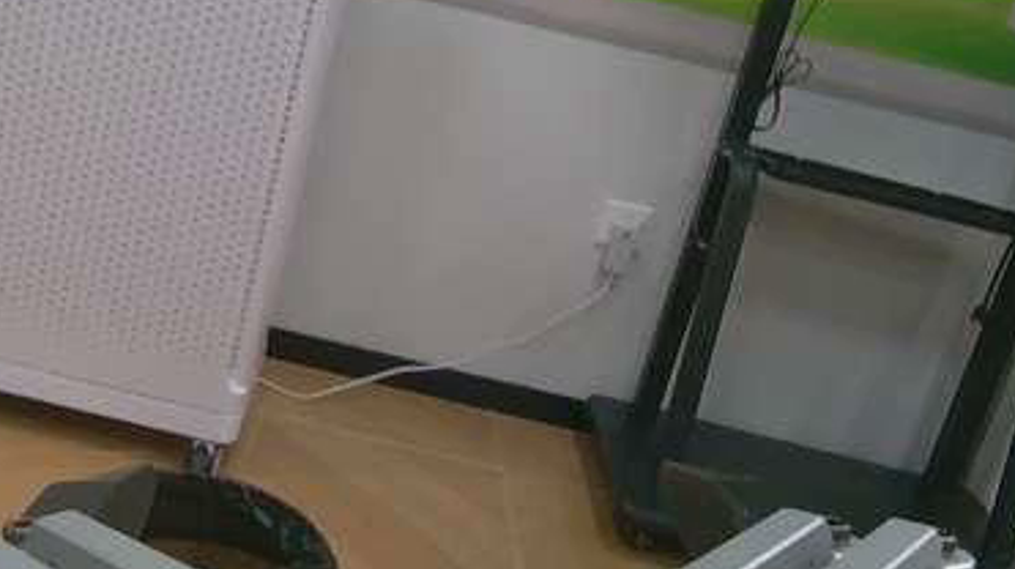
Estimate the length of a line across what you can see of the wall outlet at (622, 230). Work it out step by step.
True span ≈ 12.8 cm
Opposite edges: (616, 276), (627, 203)
Span in pixels = sqrt((627 - 616)^2 + (276 - 203)^2) = 74 px
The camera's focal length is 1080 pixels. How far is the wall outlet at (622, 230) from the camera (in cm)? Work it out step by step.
Distance from the camera = focal length * true span / span in pixels = 1080 * 12.8 / 74 = 186.8 cm
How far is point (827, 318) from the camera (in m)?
1.91
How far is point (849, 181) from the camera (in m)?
1.57
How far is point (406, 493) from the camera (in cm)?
159.6
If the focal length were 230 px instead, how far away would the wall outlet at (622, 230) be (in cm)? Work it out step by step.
Distance from the camera = focal length * true span / span in pixels = 230 * 12.8 / 74 = 39.8 cm
